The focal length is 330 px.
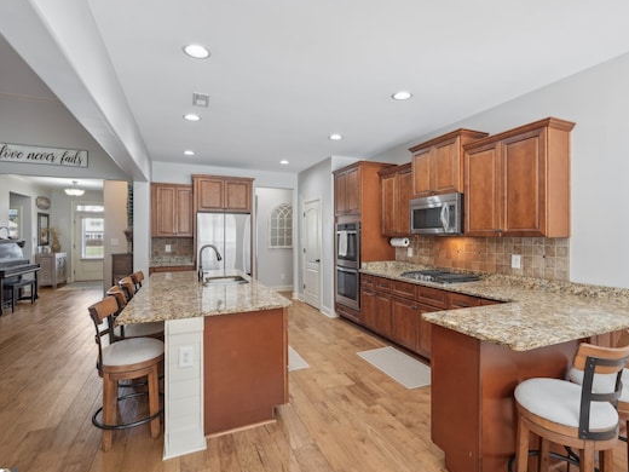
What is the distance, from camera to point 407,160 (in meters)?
4.61

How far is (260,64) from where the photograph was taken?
2545mm

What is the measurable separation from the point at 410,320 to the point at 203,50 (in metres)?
3.18

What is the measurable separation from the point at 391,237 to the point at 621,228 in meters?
2.72

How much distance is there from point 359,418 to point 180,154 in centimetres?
460

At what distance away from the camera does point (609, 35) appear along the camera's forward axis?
2.09m

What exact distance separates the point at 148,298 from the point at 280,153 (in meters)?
3.23

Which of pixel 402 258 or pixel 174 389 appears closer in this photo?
pixel 174 389

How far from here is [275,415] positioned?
8.26 ft

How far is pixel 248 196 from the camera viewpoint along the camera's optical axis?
5956 millimetres

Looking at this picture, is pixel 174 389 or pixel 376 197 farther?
pixel 376 197

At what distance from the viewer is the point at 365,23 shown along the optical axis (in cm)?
202

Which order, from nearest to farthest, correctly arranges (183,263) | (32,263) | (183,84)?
1. (183,84)
2. (183,263)
3. (32,263)

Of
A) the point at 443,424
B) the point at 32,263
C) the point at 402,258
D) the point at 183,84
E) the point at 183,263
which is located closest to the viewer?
the point at 443,424

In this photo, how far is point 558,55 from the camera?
7.62ft

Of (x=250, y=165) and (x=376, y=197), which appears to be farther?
(x=250, y=165)

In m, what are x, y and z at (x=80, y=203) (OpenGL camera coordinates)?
(-6.64, 0.91, -9.71)

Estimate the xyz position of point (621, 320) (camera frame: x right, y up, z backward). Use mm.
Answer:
(1773, -485, -1837)

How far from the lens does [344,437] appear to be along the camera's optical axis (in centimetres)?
225

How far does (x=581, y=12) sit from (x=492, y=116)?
1.46 metres

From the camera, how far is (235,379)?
2.30m

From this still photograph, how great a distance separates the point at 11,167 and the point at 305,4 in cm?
511

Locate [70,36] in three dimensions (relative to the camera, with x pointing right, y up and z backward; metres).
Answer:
(-1.13, 0.93, -1.59)
